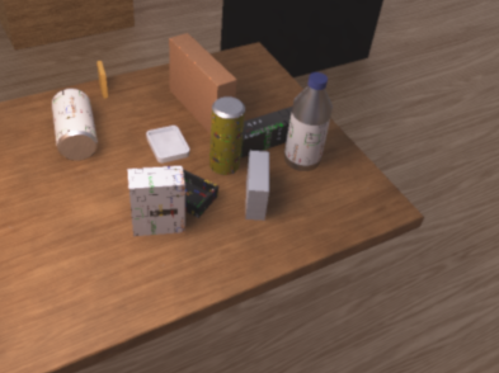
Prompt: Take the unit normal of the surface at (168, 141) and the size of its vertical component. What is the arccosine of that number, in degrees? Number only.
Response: 0

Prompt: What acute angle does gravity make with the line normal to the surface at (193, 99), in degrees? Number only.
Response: 90

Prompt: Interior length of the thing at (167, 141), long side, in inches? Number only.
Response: 2.7

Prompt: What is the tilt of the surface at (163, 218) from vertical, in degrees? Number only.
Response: 0

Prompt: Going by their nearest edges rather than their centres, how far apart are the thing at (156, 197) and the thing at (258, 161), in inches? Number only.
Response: 4.0

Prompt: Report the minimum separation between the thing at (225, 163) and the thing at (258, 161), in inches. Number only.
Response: 0.9

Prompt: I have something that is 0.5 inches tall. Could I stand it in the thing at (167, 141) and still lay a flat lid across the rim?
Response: nope

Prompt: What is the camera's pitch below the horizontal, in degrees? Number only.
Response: 45

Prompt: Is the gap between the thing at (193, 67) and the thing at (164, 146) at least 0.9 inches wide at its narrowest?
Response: yep

